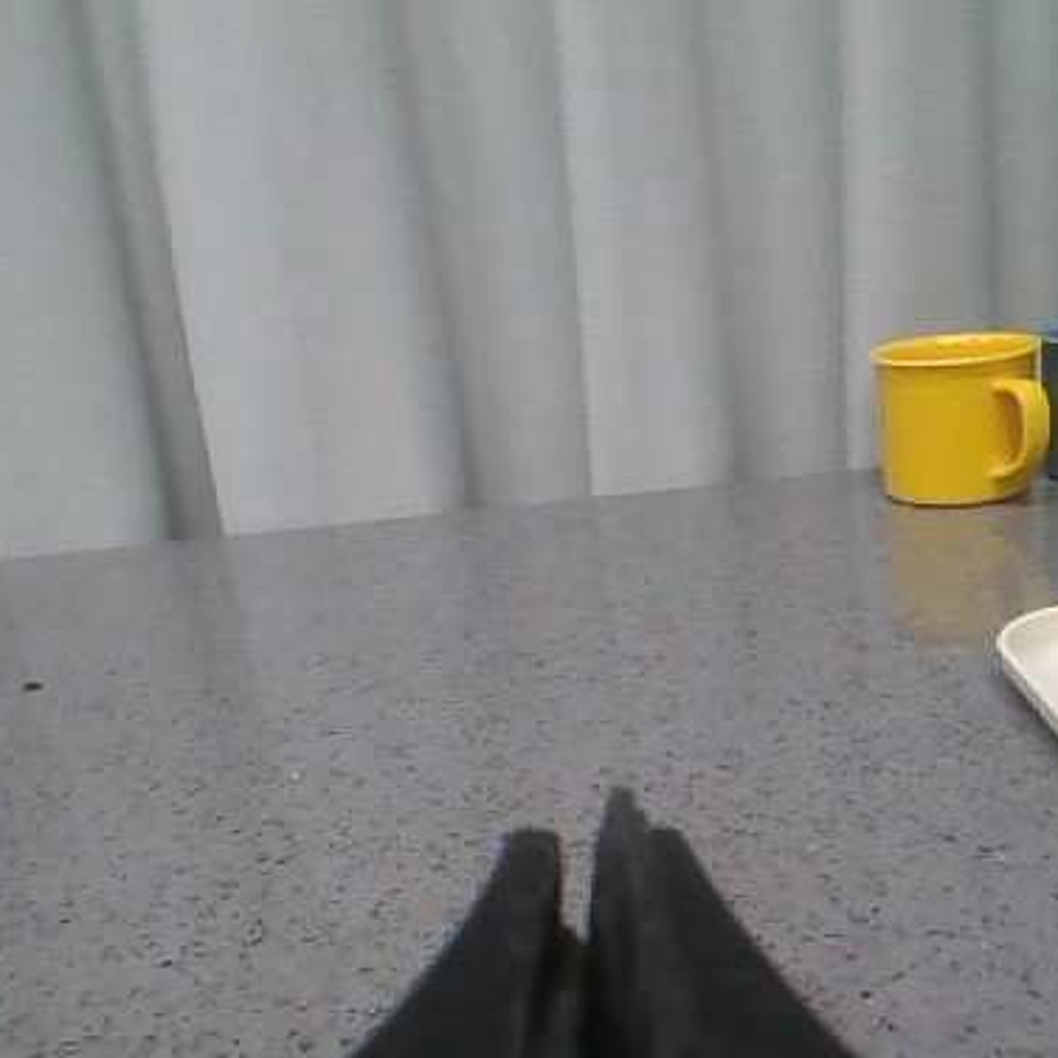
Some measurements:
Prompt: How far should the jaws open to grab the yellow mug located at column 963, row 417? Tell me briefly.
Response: roughly 0.077 m

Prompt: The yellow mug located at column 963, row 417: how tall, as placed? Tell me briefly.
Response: It's 0.064 m tall.

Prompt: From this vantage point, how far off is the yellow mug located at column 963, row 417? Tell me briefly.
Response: Around 0.611 m.

